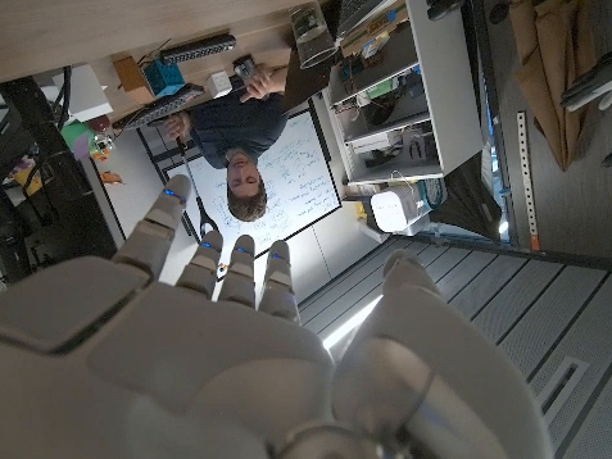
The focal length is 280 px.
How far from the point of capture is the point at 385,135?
86.18 inches

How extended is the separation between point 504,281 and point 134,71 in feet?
7.680

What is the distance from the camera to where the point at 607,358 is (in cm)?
140.8

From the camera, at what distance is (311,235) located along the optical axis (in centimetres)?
258.4

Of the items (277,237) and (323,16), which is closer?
(323,16)

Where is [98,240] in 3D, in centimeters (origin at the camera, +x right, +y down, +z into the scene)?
(-49.3, 2.4, 65.1)

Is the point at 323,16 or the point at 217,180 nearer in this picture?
the point at 323,16

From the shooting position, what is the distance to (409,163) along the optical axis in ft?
7.185

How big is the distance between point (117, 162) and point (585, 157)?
9.197 ft

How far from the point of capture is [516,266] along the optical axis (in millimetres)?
2123

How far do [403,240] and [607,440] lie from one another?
74.61 inches

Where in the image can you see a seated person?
(235, 151)

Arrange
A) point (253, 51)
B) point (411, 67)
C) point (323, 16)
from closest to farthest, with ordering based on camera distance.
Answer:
point (323, 16) → point (253, 51) → point (411, 67)

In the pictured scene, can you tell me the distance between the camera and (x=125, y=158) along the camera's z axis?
1867 millimetres

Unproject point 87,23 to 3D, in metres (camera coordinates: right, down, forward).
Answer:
(-0.251, -0.219, 0.321)

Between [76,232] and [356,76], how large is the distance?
219.7cm

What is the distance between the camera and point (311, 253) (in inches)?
102.52

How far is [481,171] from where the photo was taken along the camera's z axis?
2222 mm
